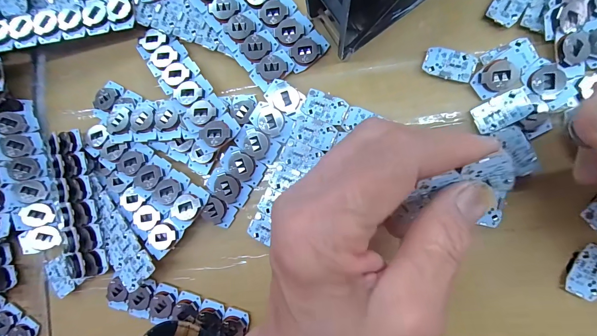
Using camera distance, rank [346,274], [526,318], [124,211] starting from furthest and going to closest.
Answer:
1. [124,211]
2. [526,318]
3. [346,274]

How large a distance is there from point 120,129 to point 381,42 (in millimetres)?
192

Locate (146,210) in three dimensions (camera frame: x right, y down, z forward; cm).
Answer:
(-10.7, 3.0, 20.0)

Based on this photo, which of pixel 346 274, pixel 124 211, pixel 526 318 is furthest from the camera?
pixel 124 211

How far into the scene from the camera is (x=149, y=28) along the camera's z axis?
0.211 metres

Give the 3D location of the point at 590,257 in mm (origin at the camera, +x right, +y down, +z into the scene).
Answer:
(166, 51, 162)

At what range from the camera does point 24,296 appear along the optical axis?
231 mm

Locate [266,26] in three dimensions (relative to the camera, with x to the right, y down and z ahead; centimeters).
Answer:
(-2.2, -9.9, 19.9)

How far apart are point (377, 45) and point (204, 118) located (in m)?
0.126

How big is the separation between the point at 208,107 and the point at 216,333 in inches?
6.10

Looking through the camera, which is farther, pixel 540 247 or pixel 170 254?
pixel 170 254

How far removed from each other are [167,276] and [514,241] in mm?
233

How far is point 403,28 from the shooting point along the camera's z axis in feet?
0.617

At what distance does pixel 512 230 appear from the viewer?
0.576 ft

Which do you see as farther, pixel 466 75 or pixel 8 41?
pixel 8 41

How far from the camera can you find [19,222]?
20.9 cm

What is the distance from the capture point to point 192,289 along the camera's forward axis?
0.205 meters

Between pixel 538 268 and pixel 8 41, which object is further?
pixel 8 41

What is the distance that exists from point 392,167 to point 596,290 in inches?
6.52

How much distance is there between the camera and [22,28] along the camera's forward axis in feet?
0.680

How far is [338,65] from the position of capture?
19.5cm

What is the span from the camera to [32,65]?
23.6cm

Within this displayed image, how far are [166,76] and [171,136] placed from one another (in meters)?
0.042
